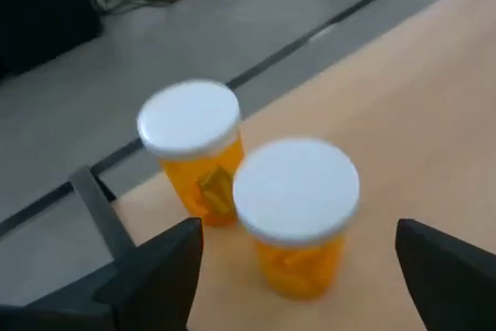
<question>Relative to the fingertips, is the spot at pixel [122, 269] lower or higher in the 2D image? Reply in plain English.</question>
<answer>In the 2D image, the spot at pixel [122, 269] appears lower than the fingertips.</answer>
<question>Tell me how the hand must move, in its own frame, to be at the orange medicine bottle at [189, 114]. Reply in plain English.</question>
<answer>In the end effector's own frame, reaching the orange medicine bottle at [189, 114] takes a move of 4.4 cm left, 2.6 cm up and 5.6 cm forward.</answer>
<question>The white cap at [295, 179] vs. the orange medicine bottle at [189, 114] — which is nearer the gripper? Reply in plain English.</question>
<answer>Of the two candidates, the white cap at [295, 179] and the orange medicine bottle at [189, 114], the one nearest the TCP is the white cap.</answer>
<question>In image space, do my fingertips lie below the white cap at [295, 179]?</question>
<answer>Yes.</answer>
